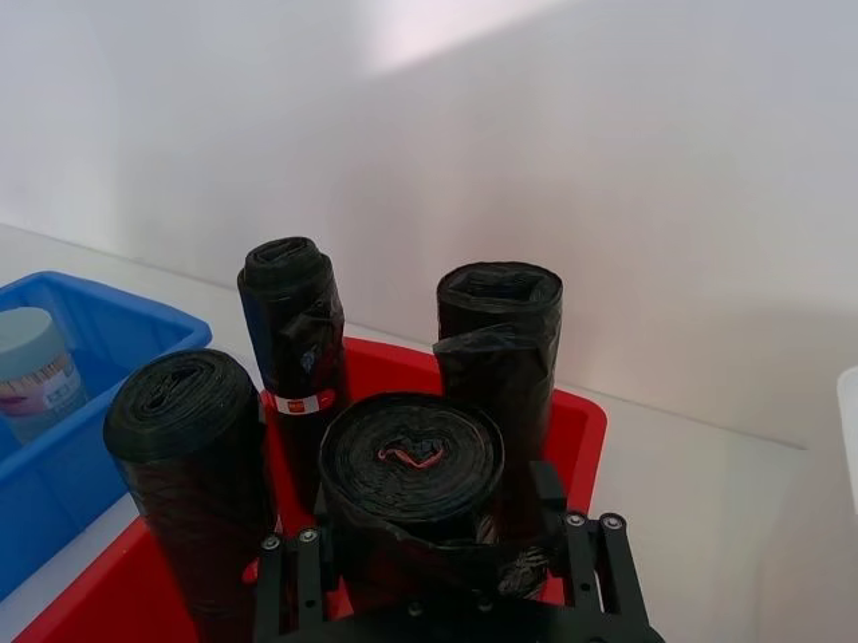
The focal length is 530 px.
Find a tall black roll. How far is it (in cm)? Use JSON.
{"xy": [287, 287], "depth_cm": 22.1}
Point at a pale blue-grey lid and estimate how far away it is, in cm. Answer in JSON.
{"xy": [31, 340], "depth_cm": 30.5}
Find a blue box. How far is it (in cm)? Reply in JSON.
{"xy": [60, 481], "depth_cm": 26.8}
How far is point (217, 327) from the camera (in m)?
0.471
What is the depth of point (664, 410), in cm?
36.8
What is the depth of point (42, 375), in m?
0.314
